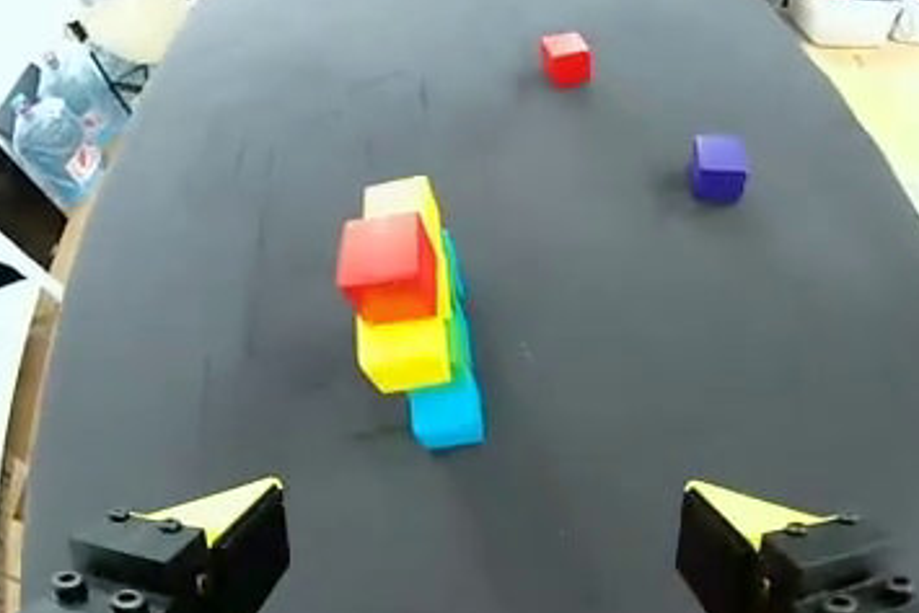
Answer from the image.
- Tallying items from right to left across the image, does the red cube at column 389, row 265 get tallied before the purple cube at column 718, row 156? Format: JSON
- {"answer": "no"}
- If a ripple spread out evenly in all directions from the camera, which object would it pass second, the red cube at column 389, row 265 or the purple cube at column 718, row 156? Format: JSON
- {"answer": "the purple cube"}
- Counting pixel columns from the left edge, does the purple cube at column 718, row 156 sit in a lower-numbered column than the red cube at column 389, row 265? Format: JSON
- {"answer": "no"}
